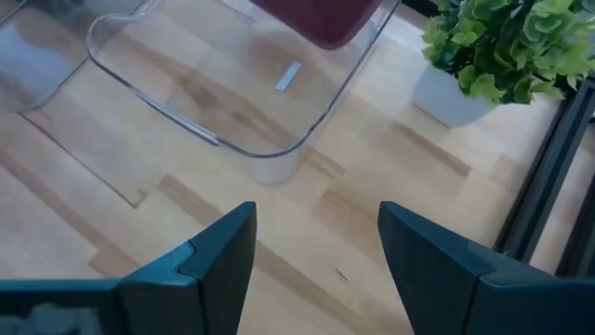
For the fingers to line up with the green leafy potted plant, the hand should shift 138 mm right.
Depth-wise, along the approach, the green leafy potted plant lies in front of the fingers by 132 mm.
